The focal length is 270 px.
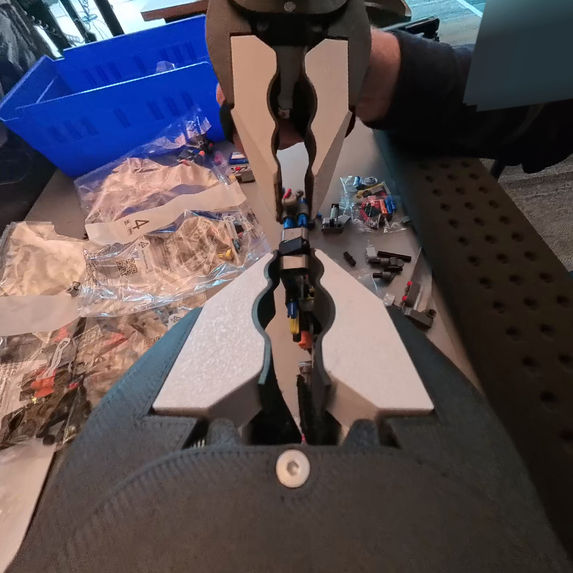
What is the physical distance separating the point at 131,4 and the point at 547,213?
5.513m

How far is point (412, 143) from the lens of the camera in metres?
0.298

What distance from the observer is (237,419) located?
0.071m

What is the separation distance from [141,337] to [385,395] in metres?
0.239

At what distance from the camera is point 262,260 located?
0.400 ft

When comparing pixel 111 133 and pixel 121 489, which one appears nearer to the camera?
pixel 121 489

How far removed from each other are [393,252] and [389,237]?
0.77 inches

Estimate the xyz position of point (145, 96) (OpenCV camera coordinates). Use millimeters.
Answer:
(-181, -246, 348)

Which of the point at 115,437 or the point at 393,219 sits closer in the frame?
the point at 115,437

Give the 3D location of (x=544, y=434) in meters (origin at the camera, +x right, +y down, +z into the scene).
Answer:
(0.154, 0.088, 0.157)

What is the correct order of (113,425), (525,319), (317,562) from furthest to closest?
1. (525,319)
2. (113,425)
3. (317,562)

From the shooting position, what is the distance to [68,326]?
0.264m

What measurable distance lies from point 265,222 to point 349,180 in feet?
0.374

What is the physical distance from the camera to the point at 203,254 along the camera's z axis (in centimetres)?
28.8

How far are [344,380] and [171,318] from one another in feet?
0.746

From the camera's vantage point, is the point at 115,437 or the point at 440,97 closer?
the point at 115,437

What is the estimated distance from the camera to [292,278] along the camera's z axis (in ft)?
0.430

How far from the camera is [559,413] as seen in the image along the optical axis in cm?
16.0

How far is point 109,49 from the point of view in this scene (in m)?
0.454

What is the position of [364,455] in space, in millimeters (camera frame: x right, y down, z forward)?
(15, 32, 51)

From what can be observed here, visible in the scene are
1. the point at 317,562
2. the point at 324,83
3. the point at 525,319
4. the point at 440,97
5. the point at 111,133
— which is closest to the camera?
the point at 317,562

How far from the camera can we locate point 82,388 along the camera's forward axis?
226 mm

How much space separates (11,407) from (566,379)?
0.404 metres
